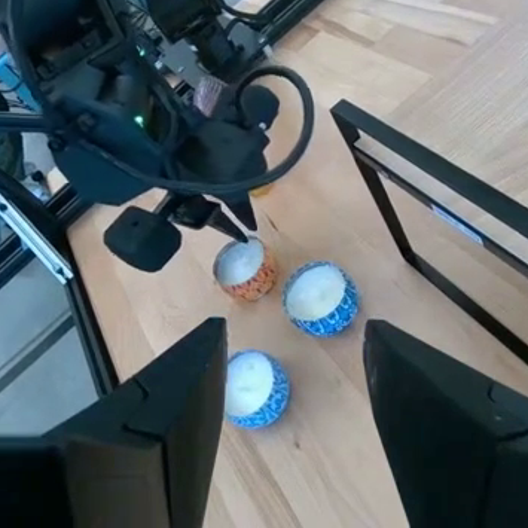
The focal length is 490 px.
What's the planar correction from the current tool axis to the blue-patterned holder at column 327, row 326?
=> 4.9 centimetres right, 13.7 centimetres down
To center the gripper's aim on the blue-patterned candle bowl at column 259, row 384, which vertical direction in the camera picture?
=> down
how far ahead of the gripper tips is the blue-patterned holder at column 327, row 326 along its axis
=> approx. 25.7 centimetres
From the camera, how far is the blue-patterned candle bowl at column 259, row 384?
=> approx. 39.0 centimetres
